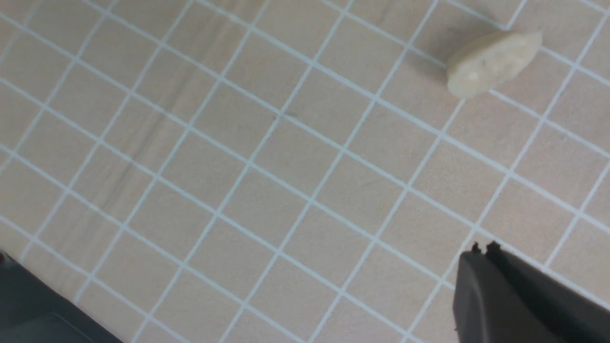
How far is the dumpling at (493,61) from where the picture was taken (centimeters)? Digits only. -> 25.6
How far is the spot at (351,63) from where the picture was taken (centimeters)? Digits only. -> 28.3
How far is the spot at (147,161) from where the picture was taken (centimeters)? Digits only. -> 28.6
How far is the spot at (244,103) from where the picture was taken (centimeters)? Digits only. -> 28.5
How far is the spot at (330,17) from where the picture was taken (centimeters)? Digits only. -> 28.7
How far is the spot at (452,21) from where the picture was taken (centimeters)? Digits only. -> 28.1
